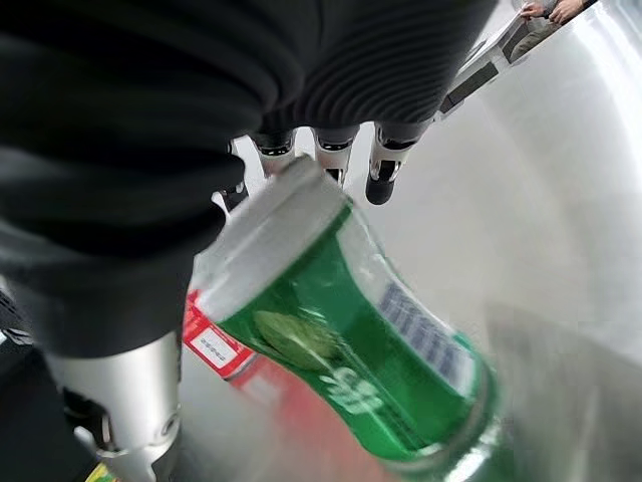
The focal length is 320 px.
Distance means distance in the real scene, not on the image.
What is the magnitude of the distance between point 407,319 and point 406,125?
0.057 meters

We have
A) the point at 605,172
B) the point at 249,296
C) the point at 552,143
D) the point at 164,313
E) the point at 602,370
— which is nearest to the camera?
the point at 164,313

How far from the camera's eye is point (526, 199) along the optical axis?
0.235 m

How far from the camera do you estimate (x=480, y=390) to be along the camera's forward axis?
0.105 m

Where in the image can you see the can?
[351,341]

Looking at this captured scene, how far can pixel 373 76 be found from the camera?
0.234 feet

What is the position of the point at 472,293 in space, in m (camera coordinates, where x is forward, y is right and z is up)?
(0.198, 0.105, -0.023)

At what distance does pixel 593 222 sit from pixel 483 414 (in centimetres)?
14.0

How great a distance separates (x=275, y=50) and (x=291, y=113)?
2.5 centimetres

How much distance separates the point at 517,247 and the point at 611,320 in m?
0.081

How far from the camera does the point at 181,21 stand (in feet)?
0.131

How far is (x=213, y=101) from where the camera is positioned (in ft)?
0.156

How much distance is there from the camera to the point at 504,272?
19.3 centimetres

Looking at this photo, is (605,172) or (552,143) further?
(552,143)

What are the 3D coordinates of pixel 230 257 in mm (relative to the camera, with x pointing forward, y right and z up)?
(81, -19, 0)

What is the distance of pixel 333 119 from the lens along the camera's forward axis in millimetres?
84

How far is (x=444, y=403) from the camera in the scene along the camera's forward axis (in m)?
0.096
